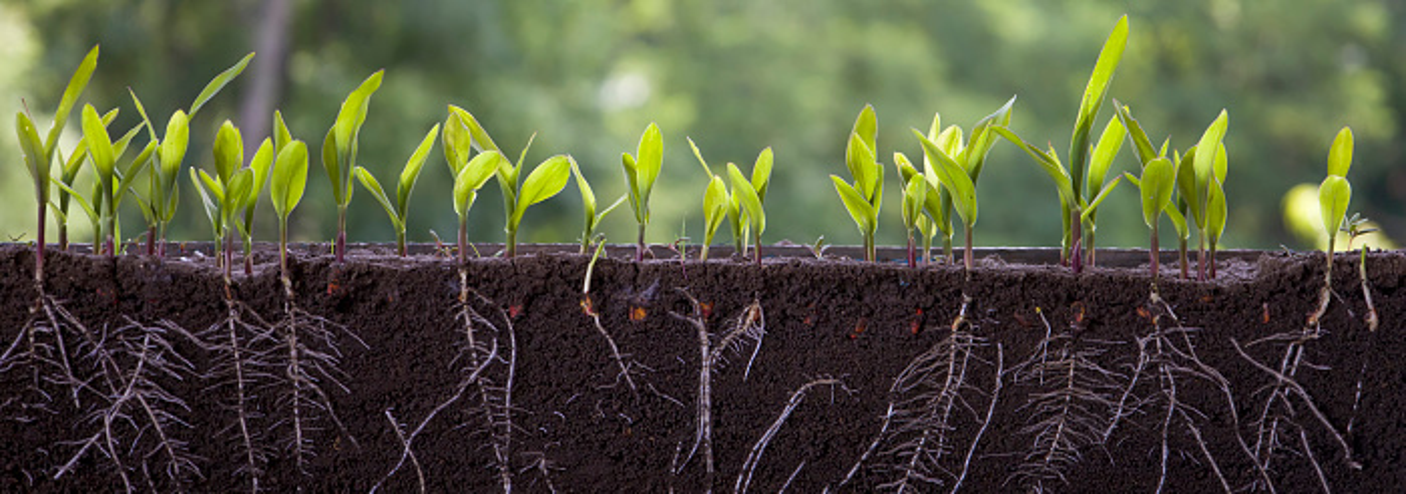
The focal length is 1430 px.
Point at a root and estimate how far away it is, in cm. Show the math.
Position in the image: (310, 378)
Edge pixels: (306, 472), (310, 314)
Apparent size = sqrt((310 - 306)**2 + (472 - 314)**2) = 158 px
Physical size ~ 7.5 cm
Distance from the camera = focal length * physical size / apparent size = 1430 * 7.5 / 158 = 67.9 cm
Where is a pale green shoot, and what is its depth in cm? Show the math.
Position in the image: (400, 187)
Edge pixels: (396, 250), (434, 125)
Apparent size = sqrt((434 - 396)**2 + (250 - 125)**2) = 131 px
Physical size ~ 6.4 cm
Distance from the camera = focal length * physical size / apparent size = 1430 * 6.4 / 131 = 69.9 cm
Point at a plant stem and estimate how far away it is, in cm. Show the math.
Position in the image: (39, 250)
Edge pixels: (39, 286), (41, 205)
Apparent size = sqrt((41 - 39)**2 + (286 - 205)**2) = 81 px
Physical size ~ 3.8 cm
Distance from the camera = focal length * physical size / apparent size = 1430 * 3.8 / 81 = 67.1 cm
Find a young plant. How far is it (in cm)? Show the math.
Position in the image: (1081, 151)
Edge pixels: (1063, 260), (1119, 19)
Apparent size = sqrt((1119 - 1063)**2 + (260 - 19)**2) = 247 px
Physical size ~ 11.7 cm
Distance from the camera = focal length * physical size / apparent size = 1430 * 11.7 / 247 = 67.7 cm
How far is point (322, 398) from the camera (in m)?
0.679
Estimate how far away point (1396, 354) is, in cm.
65.3
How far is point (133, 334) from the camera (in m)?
0.679
